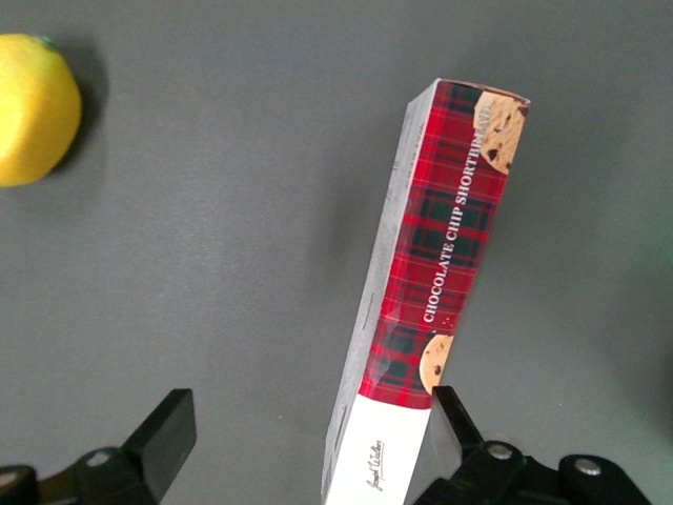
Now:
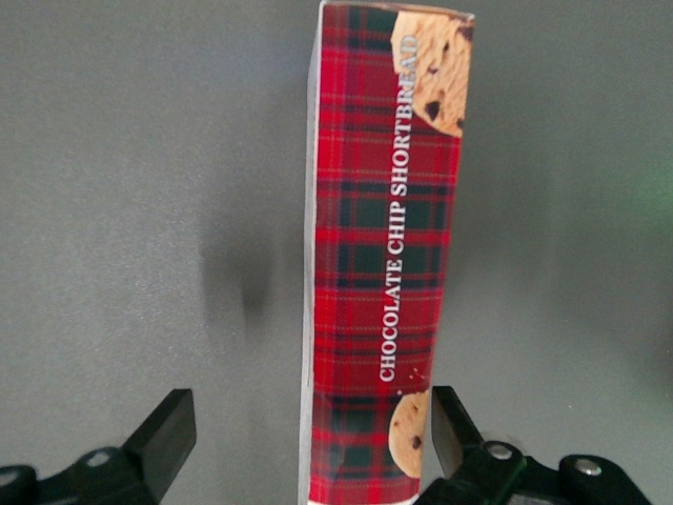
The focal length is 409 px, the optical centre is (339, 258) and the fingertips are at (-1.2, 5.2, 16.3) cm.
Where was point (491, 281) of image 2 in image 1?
[515, 286]
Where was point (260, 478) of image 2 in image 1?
[306, 399]
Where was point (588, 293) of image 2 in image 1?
[593, 313]
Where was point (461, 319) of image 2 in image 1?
[484, 310]
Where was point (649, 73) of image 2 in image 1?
out of view
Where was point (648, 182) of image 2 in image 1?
[658, 234]
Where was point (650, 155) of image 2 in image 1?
[665, 213]
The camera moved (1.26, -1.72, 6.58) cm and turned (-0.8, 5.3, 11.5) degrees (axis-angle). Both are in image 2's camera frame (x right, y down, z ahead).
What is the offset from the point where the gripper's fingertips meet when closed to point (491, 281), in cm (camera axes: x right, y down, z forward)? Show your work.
In image 1: (515, 286)
Lens distortion: small
Corrected for the turn = (515, 286) rotated by (0.8, -5.3, -11.5) degrees = (473, 249)
Disparity in y = 249 - 281 = -32 px
Pixels from centre = 249 - 258 = -9 px
Depth = (focal length * move down - pixels from centre * move ahead) / disparity = (409 * (-1.72) - (-9) * 6.58) / (-32) = (-703.48 - (-59.22)) / (-32) = -644.26 / (-32) = 20.1 cm
Right of the camera = (x - centre x) * depth / focal length = (491 - 339) * 20.1 / 409 = 7.5 cm
Down from the camera = (y - centre y) * depth / focal length = (281 - 258) * 20.1 / 409 = 1.1 cm
From the fingertips = (right, down, depth) - fingertips = (7.5, 1.1, 20.1) - (-1.2, 5.2, 16.3) = (8.7, -4.1, 3.8) cm
Would the fingertips close on that exact spot? no
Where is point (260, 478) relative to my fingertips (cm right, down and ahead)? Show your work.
In image 1: (306, 399)
Lens distortion: small
Corrected for the turn = (306, 399) rotated by (0.8, -5.3, -11.5) degrees = (297, 401)
Disparity in y = 401 - 478 = -77 px
Pixels from centre = 401 - 258 = 143 px
Depth = (focal length * move down - pixels from centre * move ahead) / disparity = (409 * (-1.72) - 143 * 6.58) / (-77) = (-703.48 - 940.94) / (-77) = -1644.42 / (-77) = 21.4 cm
Right of the camera ~ -4.2 cm
Down from the camera ~ 11.7 cm
From the fingertips = (right, down, depth) - fingertips = (-4.2, 11.7, 21.4) - (-1.2, 5.2, 16.3) = (-3.0, 6.5, 5.1) cm
Would the fingertips close on that exact spot? no
